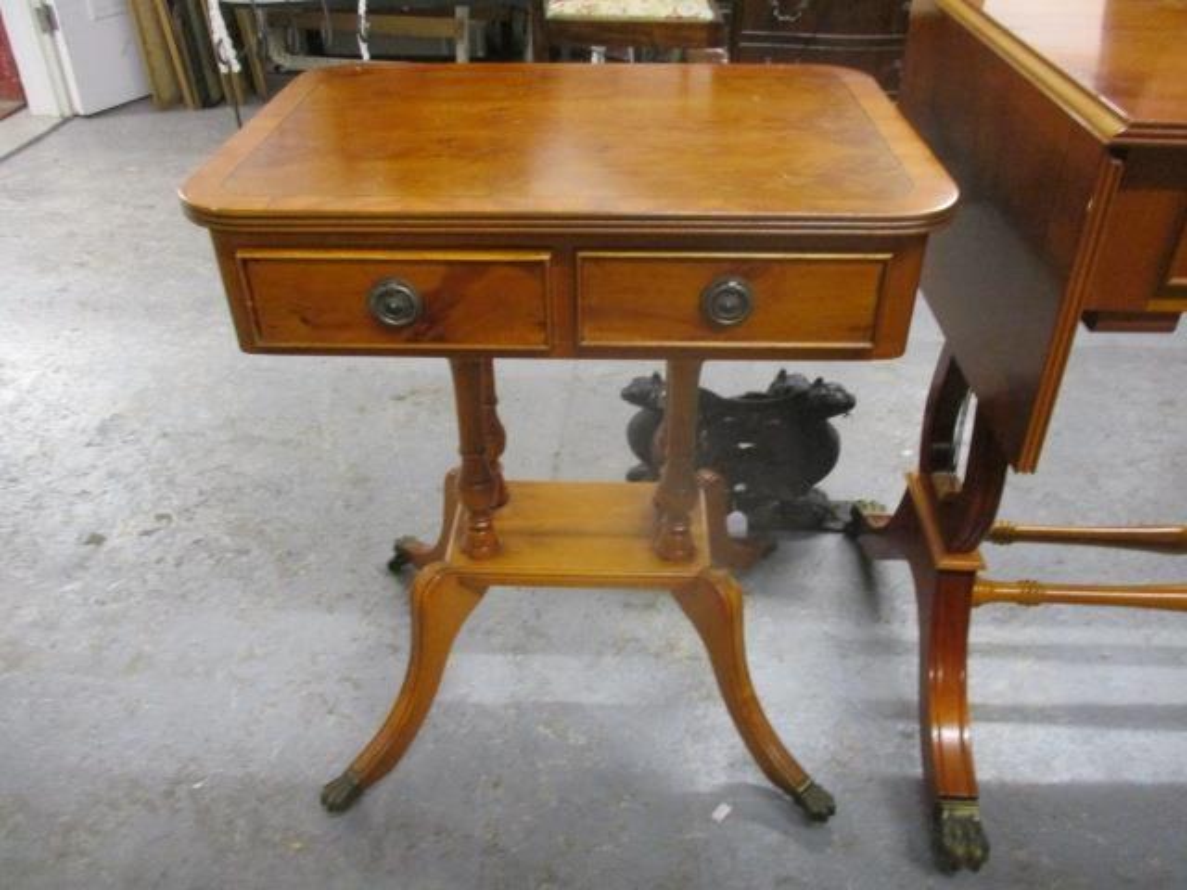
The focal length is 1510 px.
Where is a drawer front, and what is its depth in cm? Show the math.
Pixel: (418, 280)
Opposite edges: (247, 295), (548, 303)
Size in pixels = √((548 − 247)² + (303 − 295)²) = 301 px
Real size ≈ 22.2 cm
Depth = focal length × real size ÷ size in pixels = 1510 × 22.2 ÷ 301 = 111.4 cm
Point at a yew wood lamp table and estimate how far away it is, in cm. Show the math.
Pixel: (572, 277)
Opposite edges: (221, 266), (906, 321)
Size in pixels = √((906 − 221)² + (321 − 266)²) = 687 px
Real size ≈ 51.2 cm
Depth = focal length × real size ÷ size in pixels = 1510 × 51.2 ÷ 687 = 112.5 cm
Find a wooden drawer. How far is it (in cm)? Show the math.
Pixel: (774, 305)
Opposite edges: (581, 301), (907, 308)
Size in pixels = √((907 − 581)² + (308 − 301)²) = 326 px
Real size ≈ 24.0 cm
Depth = focal length × real size ÷ size in pixels = 1510 × 24.0 ÷ 326 = 111.2 cm
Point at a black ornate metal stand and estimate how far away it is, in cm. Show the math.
Pixel: (757, 447)
Opposite edges: (624, 399), (831, 468)
Size in pixels = √((831 − 624)² + (468 − 399)²) = 218 px
Real size ≈ 25.8 cm
Depth = focal length × real size ÷ size in pixels = 1510 × 25.8 ÷ 218 = 178.7 cm
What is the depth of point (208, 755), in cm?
152.7
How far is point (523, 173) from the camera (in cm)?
111.9
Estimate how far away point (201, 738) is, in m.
1.548
